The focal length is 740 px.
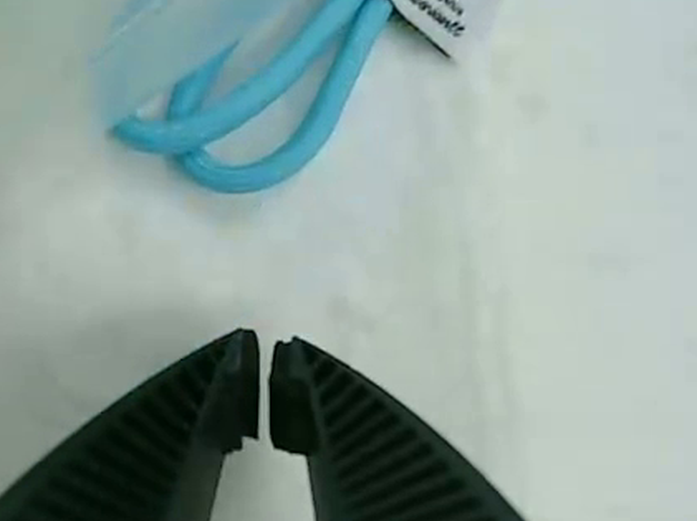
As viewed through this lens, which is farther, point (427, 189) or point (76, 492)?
point (427, 189)

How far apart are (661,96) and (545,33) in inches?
1.03

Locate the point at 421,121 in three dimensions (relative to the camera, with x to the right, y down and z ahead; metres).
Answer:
(0.014, -0.026, 0.141)

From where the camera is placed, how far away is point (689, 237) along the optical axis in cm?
15.0

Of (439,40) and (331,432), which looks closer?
(331,432)

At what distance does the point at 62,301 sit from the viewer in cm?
12.9

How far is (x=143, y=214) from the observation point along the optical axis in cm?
13.2

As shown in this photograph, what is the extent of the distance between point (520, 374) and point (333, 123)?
58 mm

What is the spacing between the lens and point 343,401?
0.365 ft

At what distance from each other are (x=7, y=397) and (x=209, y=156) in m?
0.055

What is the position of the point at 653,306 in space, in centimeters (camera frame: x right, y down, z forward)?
(5.8, 0.9, 14.8)

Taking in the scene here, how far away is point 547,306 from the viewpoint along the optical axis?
14.4 centimetres

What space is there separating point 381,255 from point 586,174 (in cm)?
4.3

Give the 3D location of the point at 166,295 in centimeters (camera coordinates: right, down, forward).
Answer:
(-3.2, 0.6, 13.1)

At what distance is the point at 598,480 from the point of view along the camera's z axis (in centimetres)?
14.4

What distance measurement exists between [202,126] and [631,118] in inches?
3.25

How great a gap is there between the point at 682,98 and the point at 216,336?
102 mm

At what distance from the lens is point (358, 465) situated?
100 mm

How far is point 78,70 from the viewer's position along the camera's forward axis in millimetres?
131

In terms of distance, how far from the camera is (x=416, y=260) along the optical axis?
0.140 m

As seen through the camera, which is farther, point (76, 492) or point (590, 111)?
point (590, 111)
